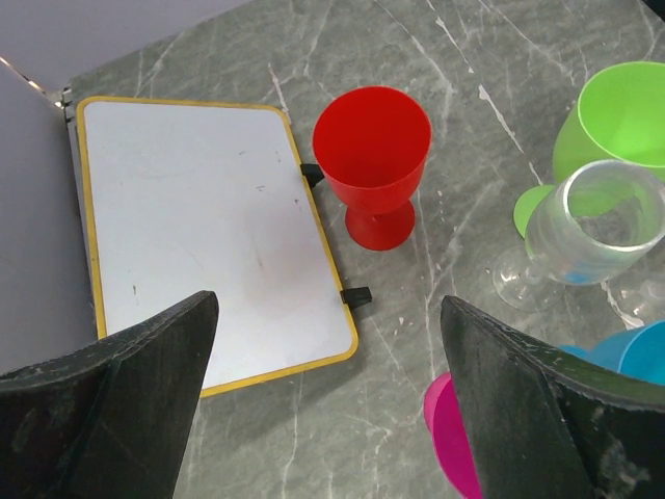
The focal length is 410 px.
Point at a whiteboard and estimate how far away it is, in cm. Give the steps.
Position in the image: (197, 197)
Edges: (90, 262), (313, 204)
Apparent size = √((313 − 90)² + (262 − 204)²) = 230 px
Actual size ≈ 21.2 cm
Distance from the camera = focal length × actual size ÷ apparent size = 410 × 21.2 ÷ 230 = 37.8 cm
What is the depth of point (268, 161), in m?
0.437
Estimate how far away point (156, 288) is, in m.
0.333
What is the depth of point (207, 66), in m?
0.549
